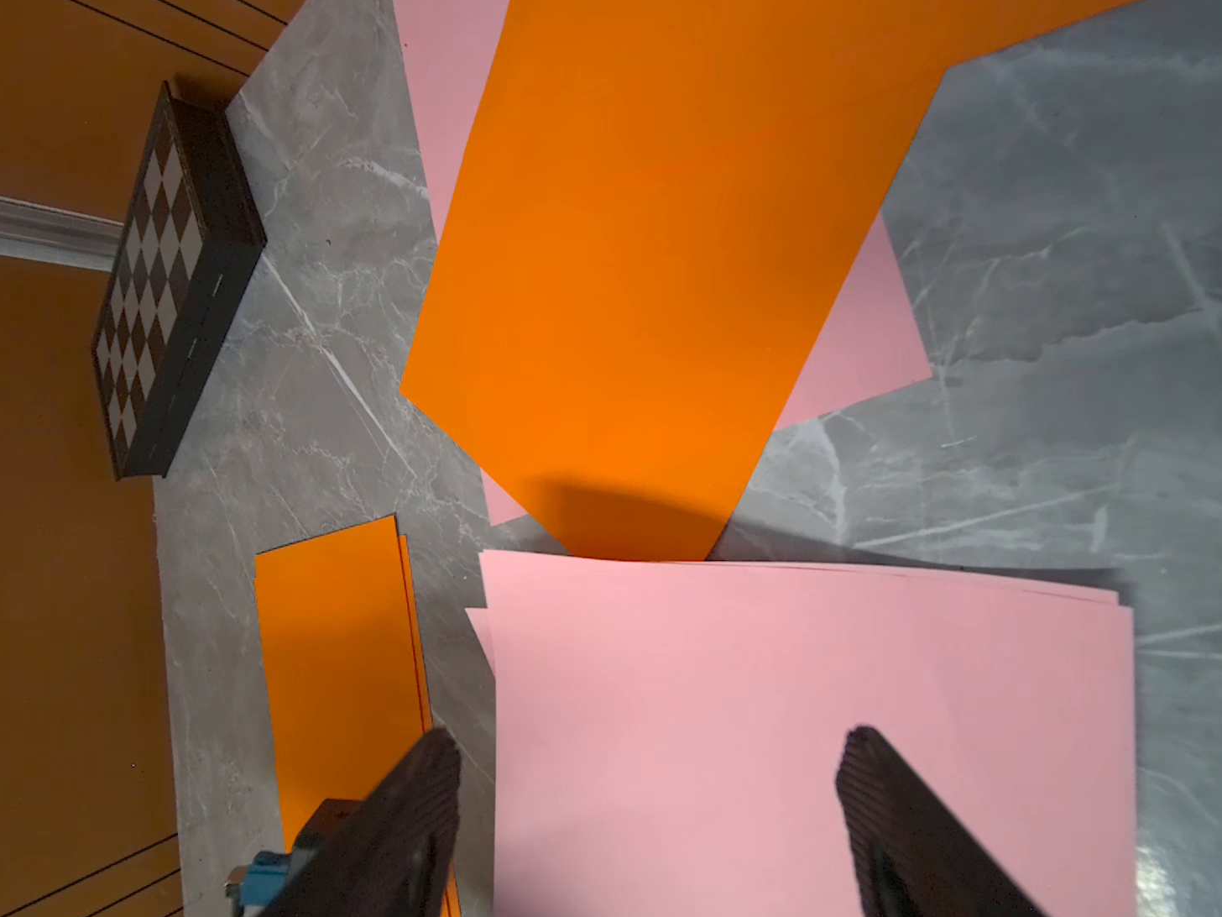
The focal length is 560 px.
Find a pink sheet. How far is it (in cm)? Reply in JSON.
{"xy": [687, 684], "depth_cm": 21.9}
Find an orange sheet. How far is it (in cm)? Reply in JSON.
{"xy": [709, 93], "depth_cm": 21.2}
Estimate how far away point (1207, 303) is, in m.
0.135
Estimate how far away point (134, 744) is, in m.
0.598
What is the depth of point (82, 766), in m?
0.569
